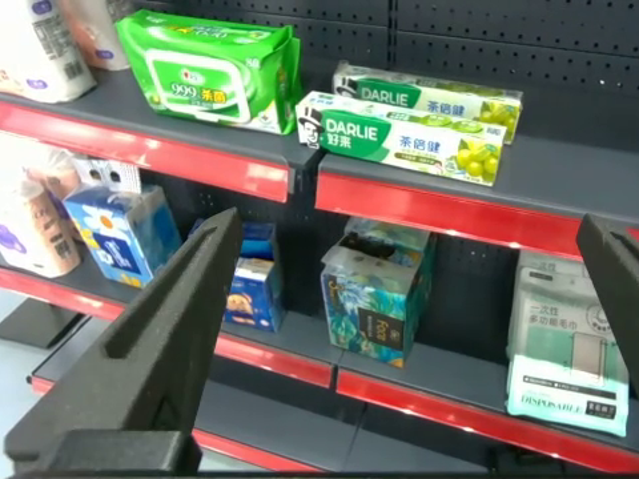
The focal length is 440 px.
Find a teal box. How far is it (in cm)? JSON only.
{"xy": [124, 220], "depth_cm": 67.5}
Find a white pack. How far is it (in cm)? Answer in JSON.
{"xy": [17, 51], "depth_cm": 49.6}
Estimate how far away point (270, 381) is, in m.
1.016
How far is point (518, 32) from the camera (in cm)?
57.2
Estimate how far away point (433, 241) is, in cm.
73.0
